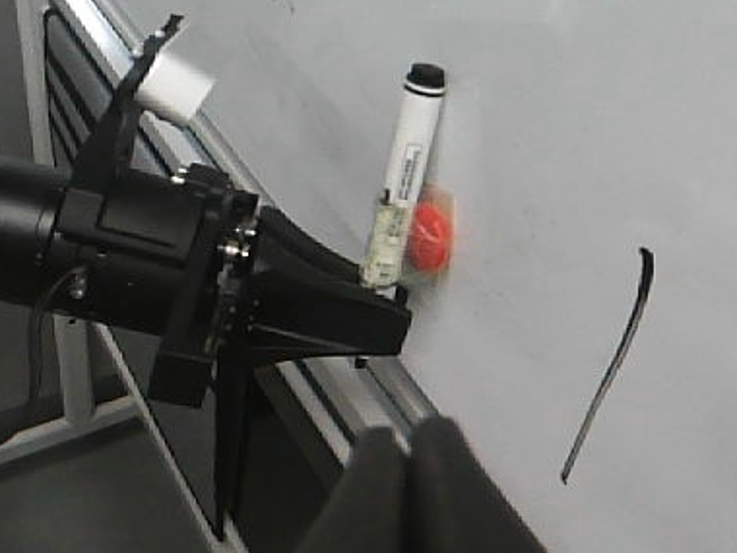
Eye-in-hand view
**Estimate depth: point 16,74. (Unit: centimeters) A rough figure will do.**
98

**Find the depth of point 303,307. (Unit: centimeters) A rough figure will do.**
37

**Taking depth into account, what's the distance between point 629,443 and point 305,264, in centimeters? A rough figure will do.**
14

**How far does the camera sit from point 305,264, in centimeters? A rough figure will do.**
38

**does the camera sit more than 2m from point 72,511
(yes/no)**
no

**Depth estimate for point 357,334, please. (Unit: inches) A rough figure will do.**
15

